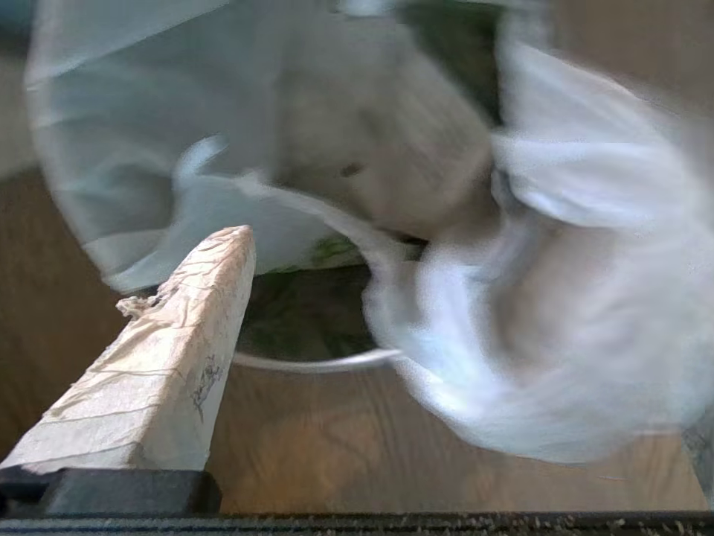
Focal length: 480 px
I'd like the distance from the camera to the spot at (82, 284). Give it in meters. About 0.609 meters.
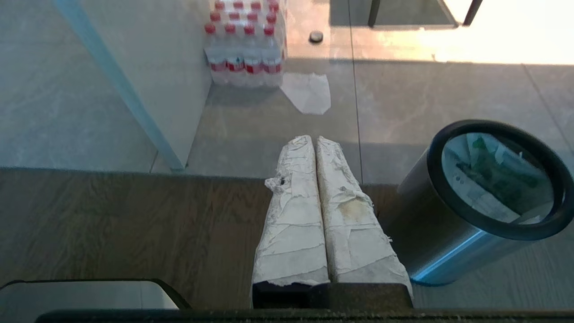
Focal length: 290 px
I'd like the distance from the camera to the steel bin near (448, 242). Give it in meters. About 0.498 meters.
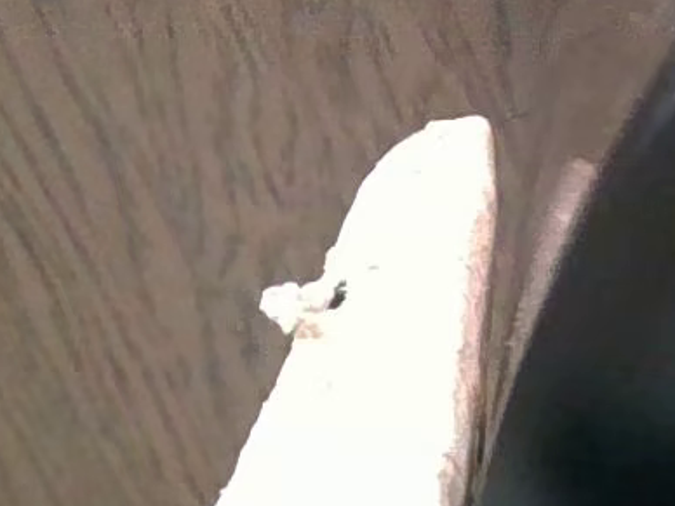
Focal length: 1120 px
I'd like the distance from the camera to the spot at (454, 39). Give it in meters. About 0.408 meters.
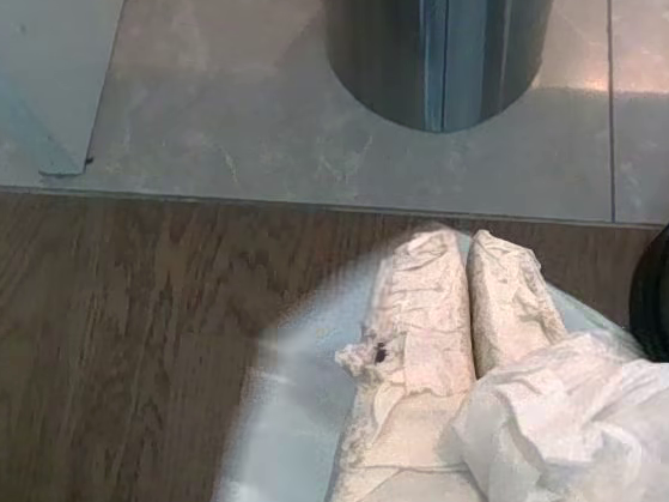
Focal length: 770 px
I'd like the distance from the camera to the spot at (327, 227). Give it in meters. About 0.757 meters.
